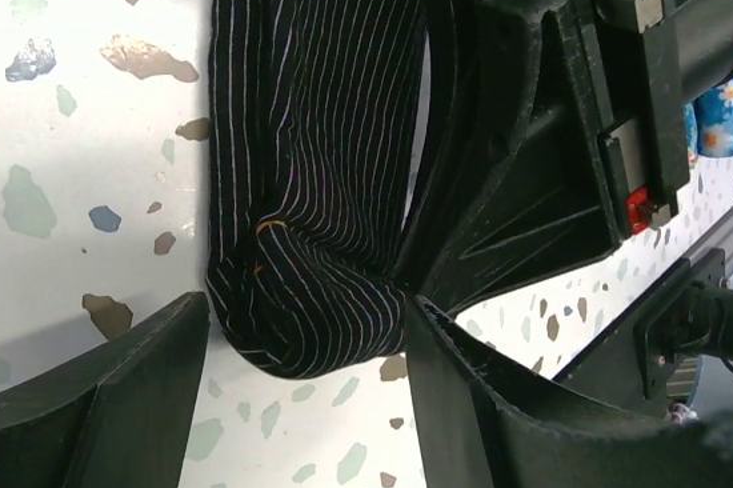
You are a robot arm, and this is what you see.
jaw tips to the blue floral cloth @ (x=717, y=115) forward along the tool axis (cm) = 25.2
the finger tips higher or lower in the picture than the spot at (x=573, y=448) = higher
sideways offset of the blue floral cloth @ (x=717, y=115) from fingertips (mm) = right 316
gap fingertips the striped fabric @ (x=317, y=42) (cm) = 10.7
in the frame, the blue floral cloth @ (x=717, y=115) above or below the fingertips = above
